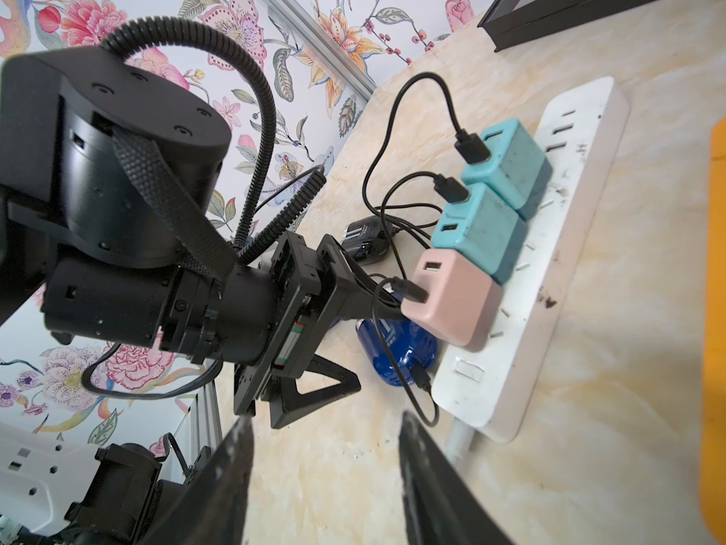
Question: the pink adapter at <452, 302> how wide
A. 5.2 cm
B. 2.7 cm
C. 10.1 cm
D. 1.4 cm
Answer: A

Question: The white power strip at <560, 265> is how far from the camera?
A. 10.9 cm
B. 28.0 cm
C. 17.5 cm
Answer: C

